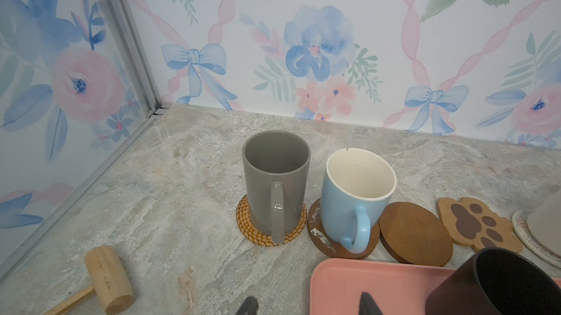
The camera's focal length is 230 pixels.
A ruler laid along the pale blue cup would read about twelve centimetres.
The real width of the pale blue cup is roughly seven centimetres.
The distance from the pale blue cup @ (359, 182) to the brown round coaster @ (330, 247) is nine centimetres.
